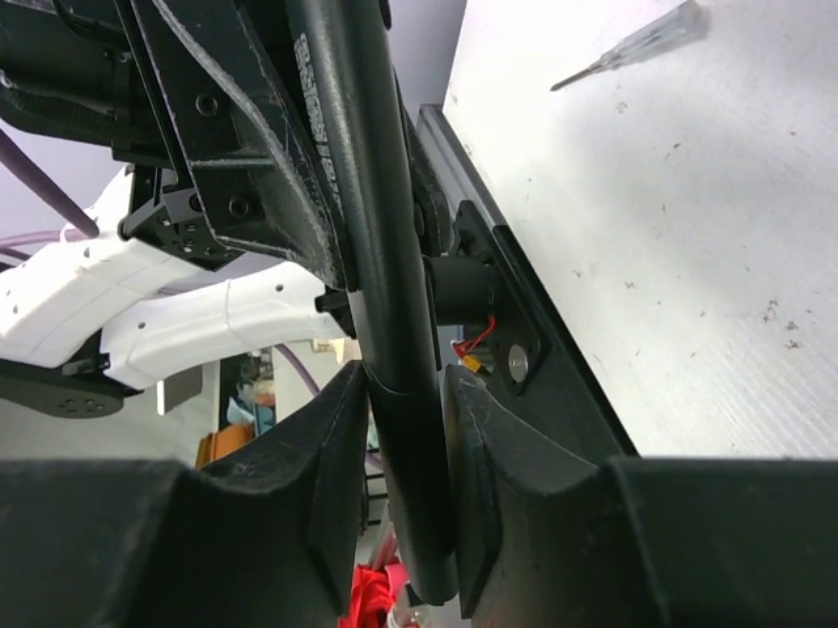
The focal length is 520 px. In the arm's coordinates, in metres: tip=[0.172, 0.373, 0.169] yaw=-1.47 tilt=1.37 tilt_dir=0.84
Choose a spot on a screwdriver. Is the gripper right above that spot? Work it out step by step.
Screwdriver: pixel (682, 20)
Where the gripper would land: (819, 355)
Offset right in the image ≈ -0.056 m
Offset up in the image ≈ 0.149 m
Image right, in the arm's axes = (cos(yaw), sin(yaw)) = (cos(-1.47), sin(-1.47)) = (0.101, -0.995)
Image up, in the arm's axes = (-sin(yaw), cos(yaw)) = (0.995, 0.101)
Move = offset right × image right + offset up × image up = -0.056 × (0.101, -0.995) + 0.149 × (0.995, 0.101) = (0.143, 0.071) m
Goal = tip + move = (0.172, 0.373) + (0.143, 0.071) = (0.315, 0.444) m
Distance to move = √(0.143² + 0.071²) = 0.160 m
Lined up (within 0.02 m)? 0.160 ≥ 0.02, so no
